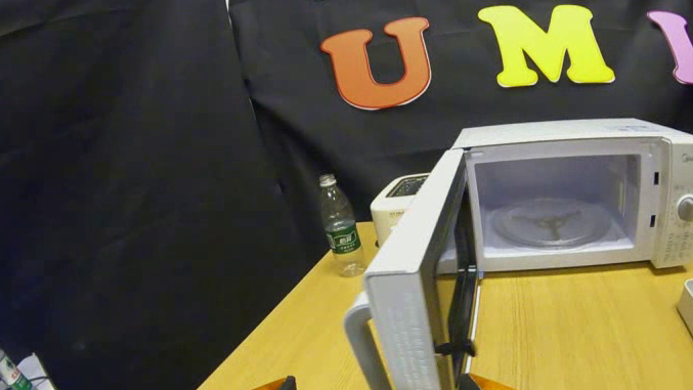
nearer item, the spot at (217, 247) vs the small white appliance at pixel (398, 200): The small white appliance at pixel (398, 200).
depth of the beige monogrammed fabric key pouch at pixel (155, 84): No beige monogrammed fabric key pouch visible.
